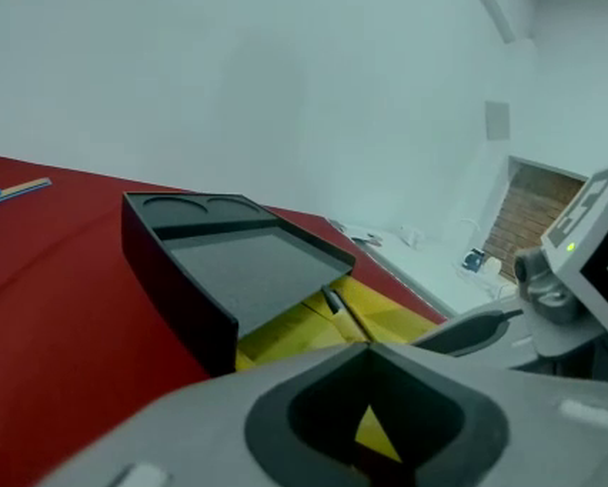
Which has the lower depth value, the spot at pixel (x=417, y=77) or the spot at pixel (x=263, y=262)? The spot at pixel (x=263, y=262).
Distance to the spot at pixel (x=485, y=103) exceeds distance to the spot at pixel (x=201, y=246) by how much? 53.0cm.
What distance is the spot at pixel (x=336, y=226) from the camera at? 73.7cm.
